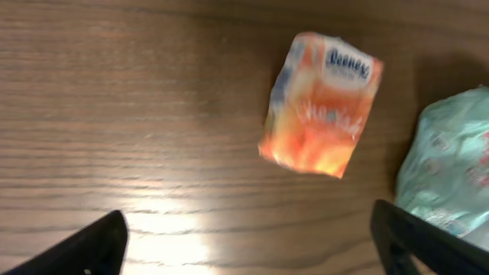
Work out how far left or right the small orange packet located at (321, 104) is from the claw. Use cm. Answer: 4 centimeters to the right
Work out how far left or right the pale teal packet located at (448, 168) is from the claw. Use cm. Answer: 13 centimeters to the right
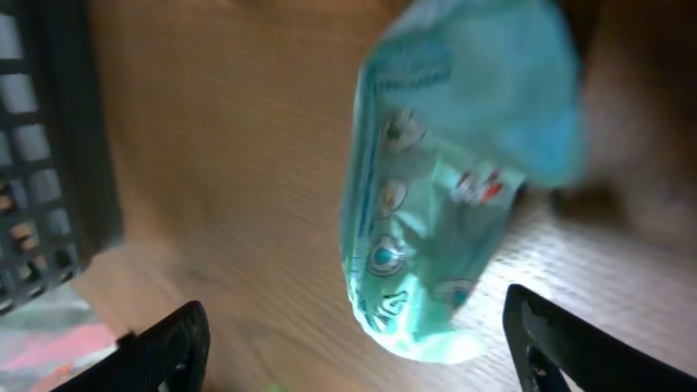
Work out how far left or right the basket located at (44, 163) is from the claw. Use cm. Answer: 23 centimeters to the left
